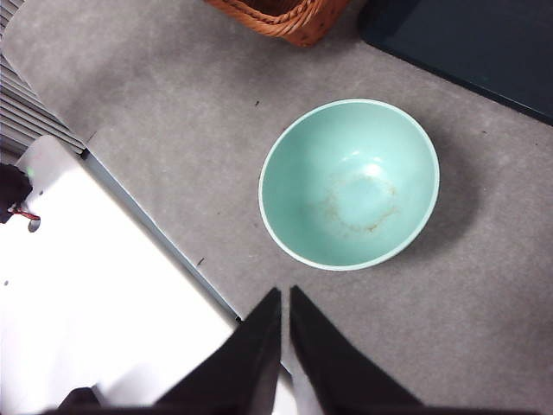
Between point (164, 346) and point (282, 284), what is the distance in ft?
0.385

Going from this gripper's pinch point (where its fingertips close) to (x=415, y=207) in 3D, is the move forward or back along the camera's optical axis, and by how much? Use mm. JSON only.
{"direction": "forward", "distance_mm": 144}

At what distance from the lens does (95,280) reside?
0.382 meters

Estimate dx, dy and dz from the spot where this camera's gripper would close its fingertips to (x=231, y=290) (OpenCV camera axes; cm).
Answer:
(-4.5, 4.1, 20.2)

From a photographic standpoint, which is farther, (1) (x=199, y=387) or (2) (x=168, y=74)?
(2) (x=168, y=74)

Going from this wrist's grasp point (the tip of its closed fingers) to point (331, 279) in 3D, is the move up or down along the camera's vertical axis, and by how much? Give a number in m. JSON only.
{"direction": "down", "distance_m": 0.026}

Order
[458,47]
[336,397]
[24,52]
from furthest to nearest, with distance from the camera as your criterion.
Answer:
1. [24,52]
2. [458,47]
3. [336,397]

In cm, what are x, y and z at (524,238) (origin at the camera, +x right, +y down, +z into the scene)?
(15.8, 2.1, 25.6)

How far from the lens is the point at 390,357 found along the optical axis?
0.265 meters

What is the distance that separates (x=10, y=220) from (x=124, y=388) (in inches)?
10.24

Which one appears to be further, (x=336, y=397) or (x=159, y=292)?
(x=159, y=292)

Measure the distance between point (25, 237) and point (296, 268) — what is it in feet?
1.072

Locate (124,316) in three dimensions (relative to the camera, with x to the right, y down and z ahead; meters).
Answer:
(-0.144, 0.100, 0.357)

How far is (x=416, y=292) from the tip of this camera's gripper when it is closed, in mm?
176

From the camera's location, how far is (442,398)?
0.810 feet

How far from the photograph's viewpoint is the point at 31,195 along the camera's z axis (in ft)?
1.491

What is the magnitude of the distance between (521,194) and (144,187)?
33.0 centimetres

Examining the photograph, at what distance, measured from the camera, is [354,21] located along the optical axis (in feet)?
1.182

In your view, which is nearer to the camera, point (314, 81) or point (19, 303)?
point (314, 81)

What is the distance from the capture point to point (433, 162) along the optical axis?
0.806ft

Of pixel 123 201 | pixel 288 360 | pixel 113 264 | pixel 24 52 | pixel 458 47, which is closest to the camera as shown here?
pixel 288 360

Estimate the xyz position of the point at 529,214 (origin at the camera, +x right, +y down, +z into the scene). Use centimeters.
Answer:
(16.3, 0.6, 25.9)

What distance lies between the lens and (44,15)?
575 mm

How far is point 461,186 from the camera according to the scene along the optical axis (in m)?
0.281

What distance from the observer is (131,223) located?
0.387 meters

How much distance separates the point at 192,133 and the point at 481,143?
10.33 inches

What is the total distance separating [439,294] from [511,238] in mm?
60
